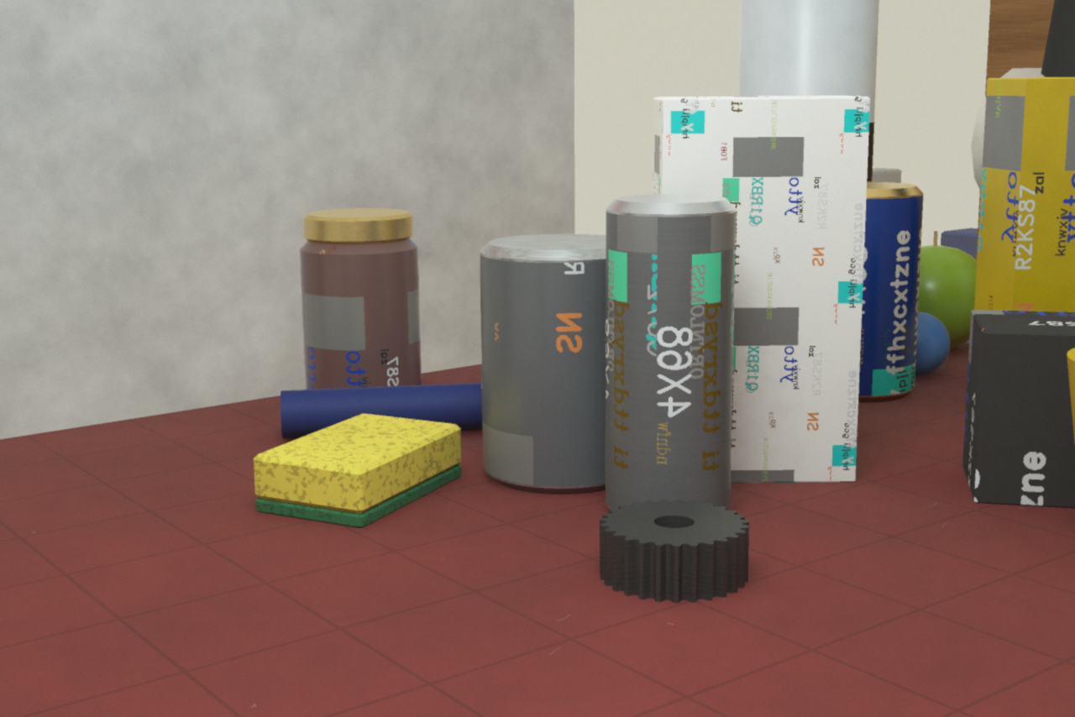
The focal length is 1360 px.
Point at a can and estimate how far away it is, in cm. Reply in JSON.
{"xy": [669, 348], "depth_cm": 54.3}
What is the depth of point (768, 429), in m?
0.62
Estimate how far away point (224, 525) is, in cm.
57.0
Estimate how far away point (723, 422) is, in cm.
56.0
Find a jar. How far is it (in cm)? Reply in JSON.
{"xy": [360, 299], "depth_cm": 75.4}
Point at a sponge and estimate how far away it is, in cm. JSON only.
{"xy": [357, 469], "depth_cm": 56.2}
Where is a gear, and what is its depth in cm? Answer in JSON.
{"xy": [673, 551], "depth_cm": 47.8}
